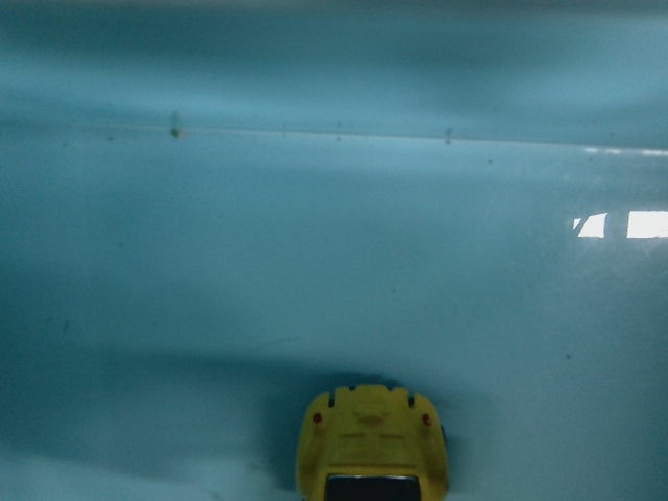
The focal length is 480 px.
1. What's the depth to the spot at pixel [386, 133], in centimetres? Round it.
15 cm.
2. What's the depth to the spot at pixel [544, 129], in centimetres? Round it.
15 cm.
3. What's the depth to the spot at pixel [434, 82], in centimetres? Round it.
15 cm.
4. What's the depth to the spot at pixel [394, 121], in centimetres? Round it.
15 cm.
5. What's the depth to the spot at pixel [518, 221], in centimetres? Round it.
15 cm.
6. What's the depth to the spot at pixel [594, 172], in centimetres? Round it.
15 cm.
